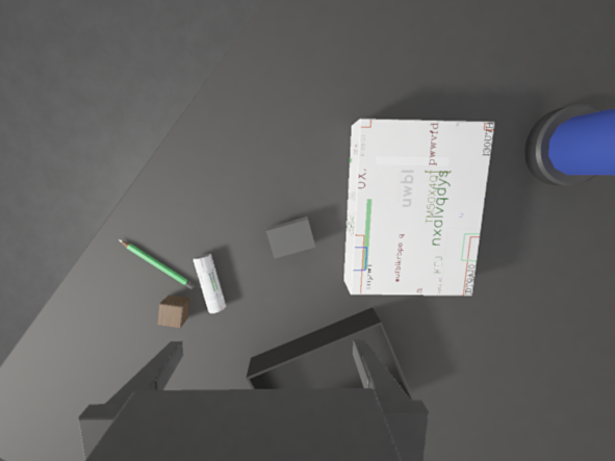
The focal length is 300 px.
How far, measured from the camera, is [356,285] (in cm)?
34.4

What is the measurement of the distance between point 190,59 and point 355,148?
1028 mm

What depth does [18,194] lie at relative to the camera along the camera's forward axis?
113.9 cm

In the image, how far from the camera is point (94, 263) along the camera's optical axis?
1.225ft

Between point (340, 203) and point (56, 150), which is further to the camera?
point (56, 150)

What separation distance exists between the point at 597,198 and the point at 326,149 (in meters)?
0.342

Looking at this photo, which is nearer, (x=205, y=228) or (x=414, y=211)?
(x=414, y=211)

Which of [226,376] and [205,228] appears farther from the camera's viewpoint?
[226,376]

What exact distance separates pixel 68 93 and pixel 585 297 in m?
1.526

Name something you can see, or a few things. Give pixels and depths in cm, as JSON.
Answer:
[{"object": "pencil", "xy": [158, 264], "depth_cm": 37.1}, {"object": "box", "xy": [415, 205], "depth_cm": 33.0}, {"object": "tray", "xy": [327, 360], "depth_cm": 40.8}, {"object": "block", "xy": [290, 237], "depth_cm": 35.4}, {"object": "battery", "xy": [209, 283], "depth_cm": 36.3}]

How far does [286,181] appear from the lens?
0.366 metres

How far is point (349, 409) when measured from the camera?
78mm

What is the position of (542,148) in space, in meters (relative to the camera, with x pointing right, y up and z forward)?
(0.265, 0.092, 0.352)

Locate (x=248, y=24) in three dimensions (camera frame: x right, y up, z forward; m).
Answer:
(-0.065, 0.226, 0.333)

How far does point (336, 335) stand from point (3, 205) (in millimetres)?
1456

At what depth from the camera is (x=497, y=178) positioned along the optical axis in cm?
37.7

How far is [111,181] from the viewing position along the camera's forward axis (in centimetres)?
114.7

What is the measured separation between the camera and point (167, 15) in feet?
3.459
